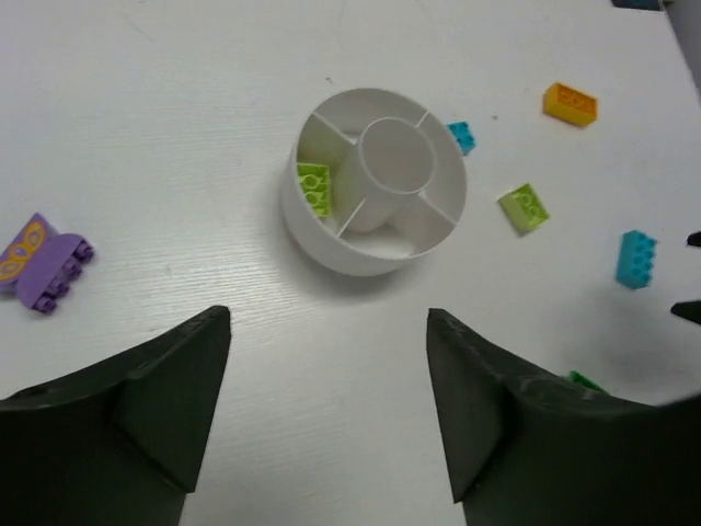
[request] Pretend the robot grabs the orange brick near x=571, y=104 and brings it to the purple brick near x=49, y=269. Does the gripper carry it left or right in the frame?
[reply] left
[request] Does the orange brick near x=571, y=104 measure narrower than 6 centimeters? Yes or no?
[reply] yes
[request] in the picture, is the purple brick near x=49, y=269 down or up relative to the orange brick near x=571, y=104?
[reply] down
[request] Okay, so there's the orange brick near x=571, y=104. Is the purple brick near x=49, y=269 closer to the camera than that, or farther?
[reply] closer
